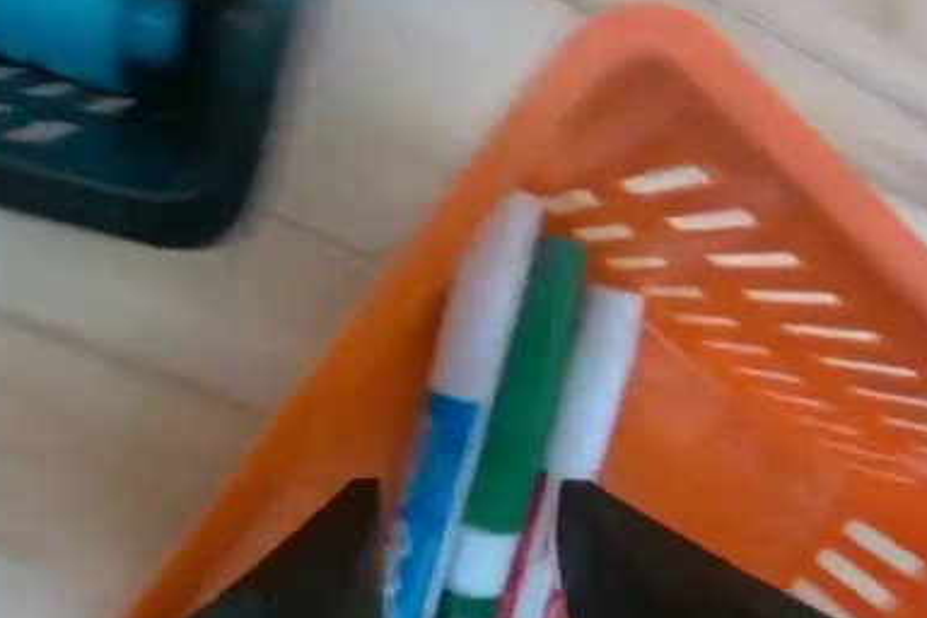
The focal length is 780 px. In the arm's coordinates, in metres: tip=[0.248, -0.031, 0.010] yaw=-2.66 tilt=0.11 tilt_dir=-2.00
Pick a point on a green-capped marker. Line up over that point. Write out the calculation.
Green-capped marker: at (508, 471)
Spot straight below the gripper: (470, 502)
Gap right in the image ≈ 0.005 m
Gap up in the image ≈ 0.004 m
Image right, in the arm's axes = (cos(yaw), sin(yaw)) = (cos(-2.66), sin(-2.66)) = (-0.886, -0.463)
Image up, in the arm's axes = (-sin(yaw), cos(yaw)) = (0.463, -0.886)
Move = gap right * image right + gap up * image up = 0.005 * (-0.886, -0.463) + 0.004 * (0.463, -0.886) = (-0.003, -0.006) m
Goal = tip + move = (0.248, -0.031) + (-0.003, -0.006) = (0.245, -0.037) m
Length of the move = sqrt((-0.003)^2 + (-0.006)^2) = 0.007 m
Lined up already (within 0.02 m)? 0.007 < 0.02, so yes
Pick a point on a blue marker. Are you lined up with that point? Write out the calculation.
Blue marker: at (493, 271)
Spot straight below the gripper: (470, 502)
Gap right in the image ≈ 0.002 m
Gap up in the image ≈ 0.032 m
Image right, in the arm's axes = (cos(yaw), sin(yaw)) = (cos(-2.66), sin(-2.66)) = (-0.886, -0.463)
Image up, in the arm's axes = (-sin(yaw), cos(yaw)) = (0.463, -0.886)
Move = gap right * image right + gap up * image up = 0.002 * (-0.886, -0.463) + 0.032 * (0.463, -0.886) = (0.013, -0.029) m
Goal = tip + move = (0.248, -0.031) + (0.013, -0.029) = (0.261, -0.060) m
Length of the move = sqrt(0.013^2 + (-0.029)^2) = 0.032 m
Lined up (within 0.02 m)? 0.032 >= 0.02, so no
